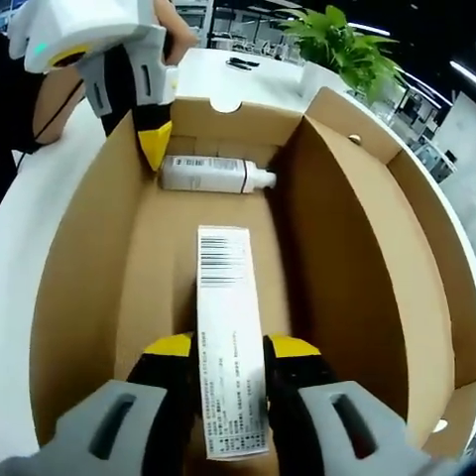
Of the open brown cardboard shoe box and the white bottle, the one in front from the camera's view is the open brown cardboard shoe box.
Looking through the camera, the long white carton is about 84 millimeters away.
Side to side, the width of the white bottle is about 34 millimeters.
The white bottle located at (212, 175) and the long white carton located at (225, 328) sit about 143 millimeters from each other.
